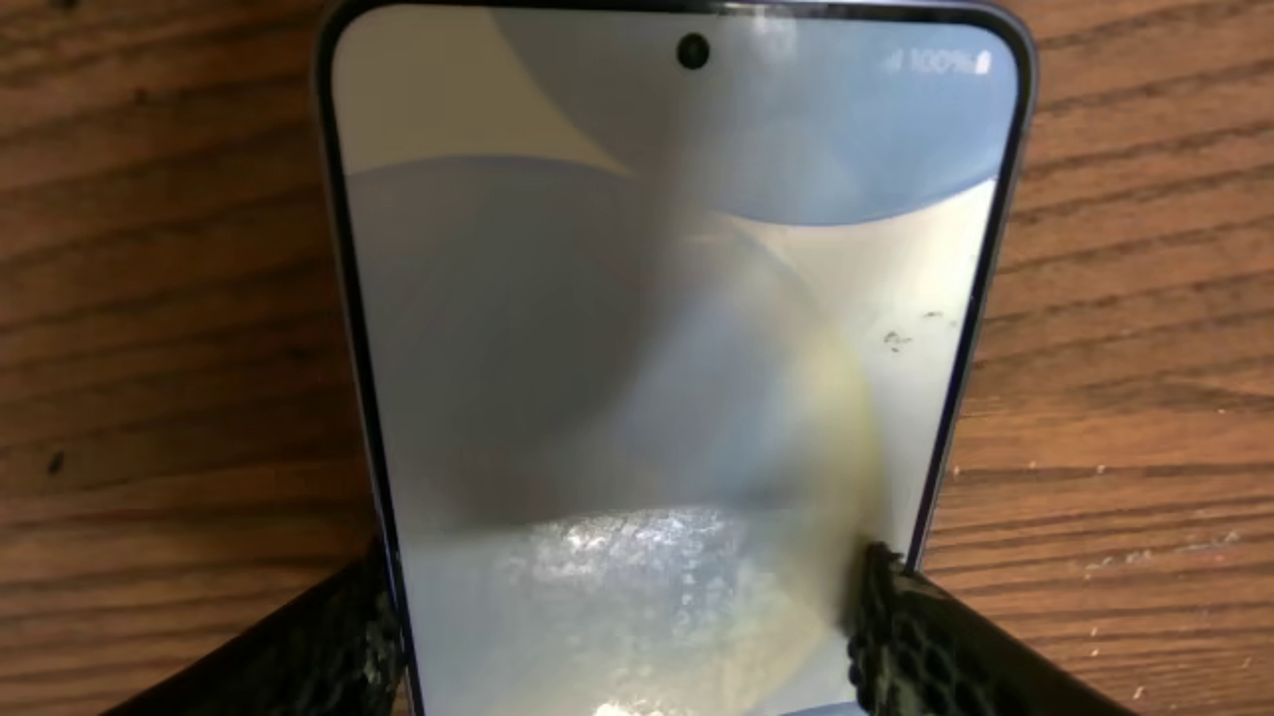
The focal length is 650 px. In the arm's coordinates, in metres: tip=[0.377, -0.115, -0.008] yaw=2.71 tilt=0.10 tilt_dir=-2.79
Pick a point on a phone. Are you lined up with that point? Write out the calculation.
Phone: at (669, 189)
Where the gripper would land: (632, 585)
Gap right in the image ≈ 0.004 m
Gap up in the image ≈ 0.057 m
Image right, in the arm's axes = (cos(yaw), sin(yaw)) = (cos(2.71), sin(2.71)) = (-0.908, 0.418)
Image up, in the arm's axes = (-sin(yaw), cos(yaw)) = (-0.418, -0.908)
Move = gap right · image right + gap up · image up = 0.004 · (-0.908, 0.418) + 0.057 · (-0.418, -0.908) = (-0.027, -0.050) m
New position = tip + move = (0.377, -0.115) + (-0.027, -0.050) = (0.350, -0.165) m
Length of the move = √((-0.027)² + (-0.050)²) = 0.057 m
Lined up (within 0.02 m)? 0.057 ≥ 0.02, so no
